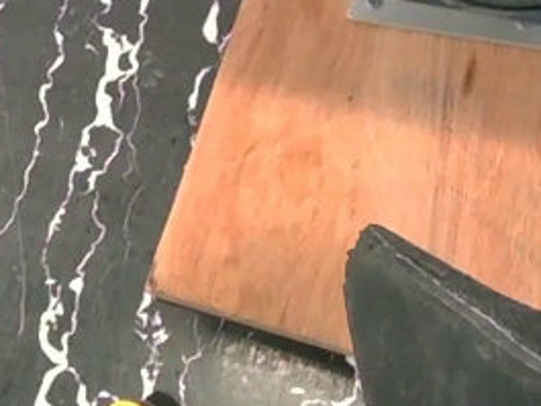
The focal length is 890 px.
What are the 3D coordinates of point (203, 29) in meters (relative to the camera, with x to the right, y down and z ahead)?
(-0.040, -0.100, 0.508)

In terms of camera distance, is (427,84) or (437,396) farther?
(427,84)

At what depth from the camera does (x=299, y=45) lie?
484 millimetres

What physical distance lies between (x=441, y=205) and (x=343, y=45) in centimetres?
9.9

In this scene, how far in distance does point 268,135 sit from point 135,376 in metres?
0.140

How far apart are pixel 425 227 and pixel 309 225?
54 millimetres

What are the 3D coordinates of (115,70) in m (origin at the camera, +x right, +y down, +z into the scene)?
(-0.090, -0.077, 0.505)

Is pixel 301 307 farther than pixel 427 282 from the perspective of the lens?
Yes

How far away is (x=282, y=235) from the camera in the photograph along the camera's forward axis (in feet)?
1.479

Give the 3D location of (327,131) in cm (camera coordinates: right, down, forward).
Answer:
(2.7, -3.7, 46.5)

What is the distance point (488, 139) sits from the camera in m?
0.455

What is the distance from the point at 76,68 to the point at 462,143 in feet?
0.714

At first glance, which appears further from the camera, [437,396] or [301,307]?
[301,307]

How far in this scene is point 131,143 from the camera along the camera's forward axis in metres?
0.489

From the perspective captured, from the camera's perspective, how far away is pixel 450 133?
0.459 meters

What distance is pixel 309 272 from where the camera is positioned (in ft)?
1.454

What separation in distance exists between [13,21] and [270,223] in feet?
0.691

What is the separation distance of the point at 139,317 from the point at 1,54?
18.7 cm

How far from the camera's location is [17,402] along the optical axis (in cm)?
44.9

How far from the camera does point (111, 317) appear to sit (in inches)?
18.06

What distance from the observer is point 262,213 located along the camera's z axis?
17.92 inches
